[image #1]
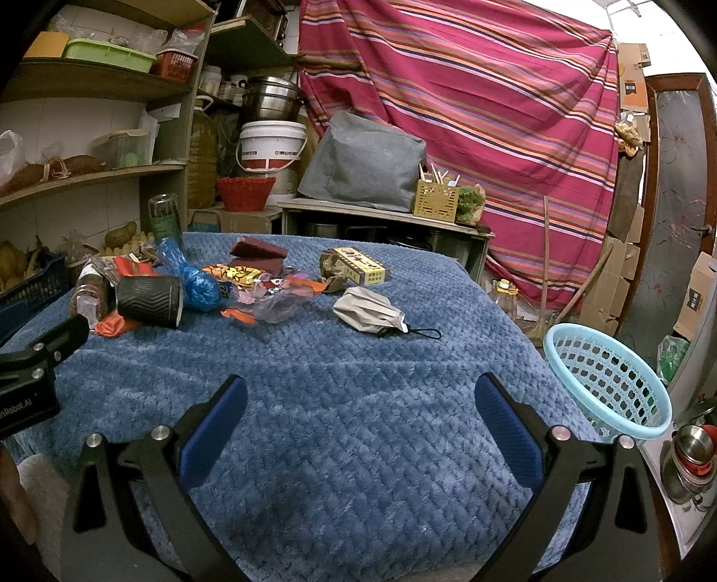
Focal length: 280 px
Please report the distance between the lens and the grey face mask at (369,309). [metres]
0.307
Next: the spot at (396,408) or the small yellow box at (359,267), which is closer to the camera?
spot at (396,408)
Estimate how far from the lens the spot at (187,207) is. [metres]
0.866
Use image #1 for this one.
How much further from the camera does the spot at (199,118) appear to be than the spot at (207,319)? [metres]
0.511
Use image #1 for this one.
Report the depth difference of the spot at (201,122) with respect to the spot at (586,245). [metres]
-0.410
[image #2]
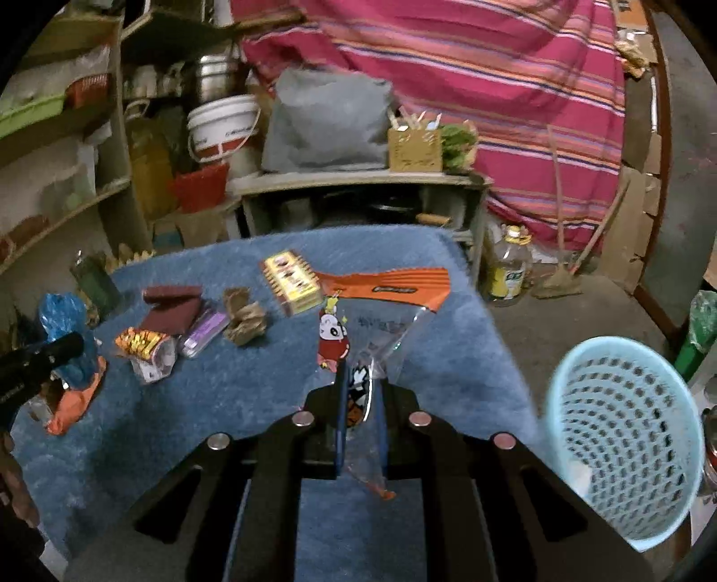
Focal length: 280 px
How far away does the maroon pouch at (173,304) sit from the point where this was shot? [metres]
0.302
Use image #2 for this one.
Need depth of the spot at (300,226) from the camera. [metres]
0.922
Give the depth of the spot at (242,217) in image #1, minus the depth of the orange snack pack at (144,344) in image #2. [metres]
0.594
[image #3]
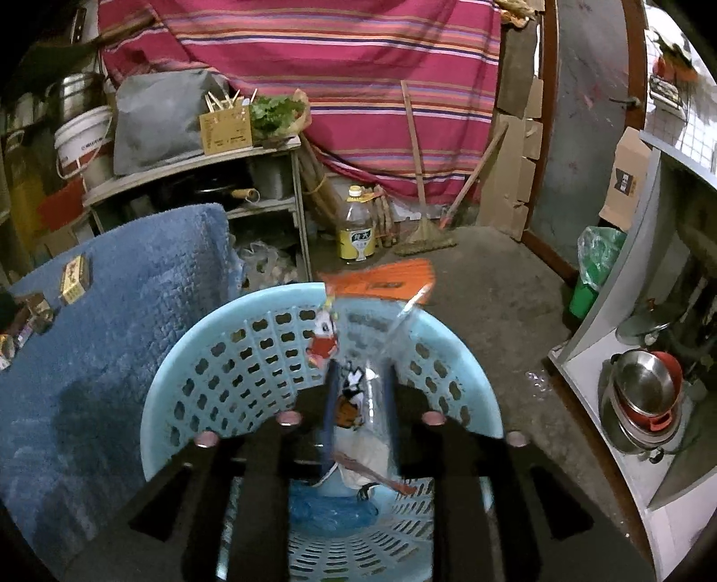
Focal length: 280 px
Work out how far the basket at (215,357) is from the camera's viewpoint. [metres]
0.217
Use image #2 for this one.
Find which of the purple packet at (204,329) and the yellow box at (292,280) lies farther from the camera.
yellow box
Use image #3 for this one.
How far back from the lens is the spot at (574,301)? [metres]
0.731
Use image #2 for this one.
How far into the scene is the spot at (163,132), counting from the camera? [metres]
0.726
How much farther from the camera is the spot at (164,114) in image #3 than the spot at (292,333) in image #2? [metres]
0.253
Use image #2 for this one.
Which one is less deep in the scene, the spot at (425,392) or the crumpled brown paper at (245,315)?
spot at (425,392)
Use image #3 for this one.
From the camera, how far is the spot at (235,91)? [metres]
0.774
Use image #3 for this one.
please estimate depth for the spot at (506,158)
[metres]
1.218
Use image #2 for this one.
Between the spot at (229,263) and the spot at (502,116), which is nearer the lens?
spot at (229,263)
